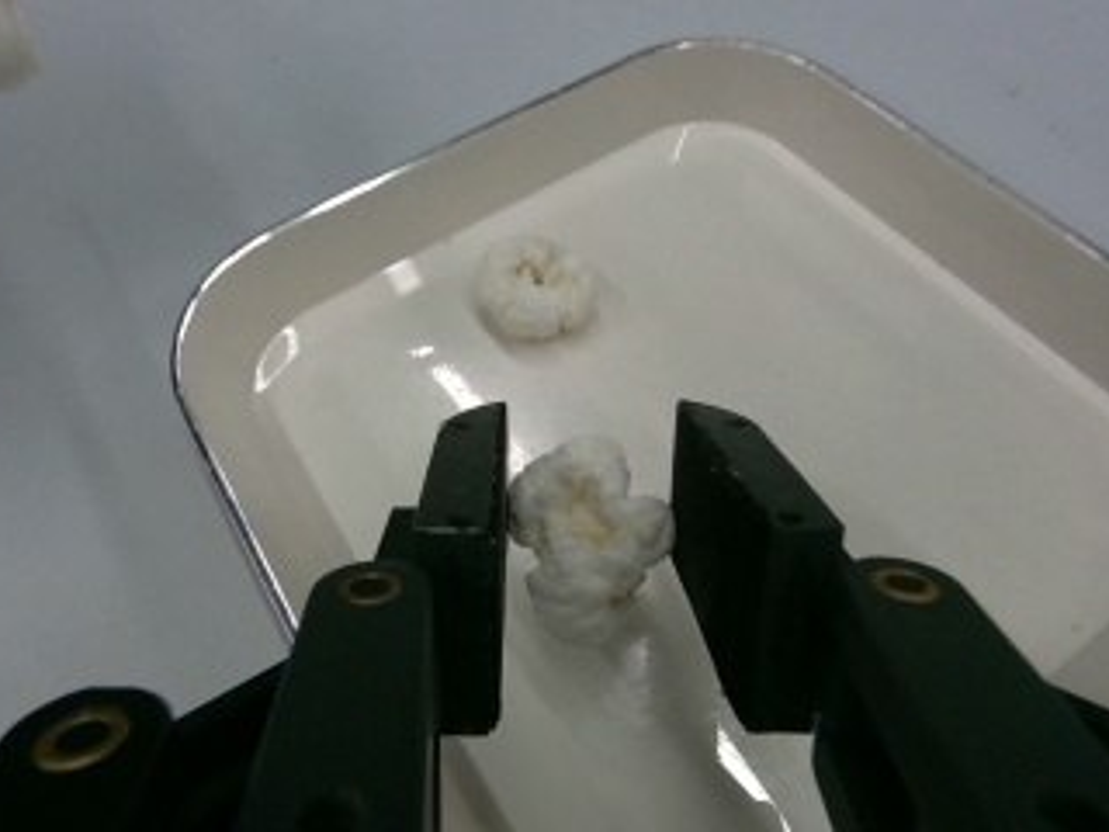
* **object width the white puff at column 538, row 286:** 22 millimetres.
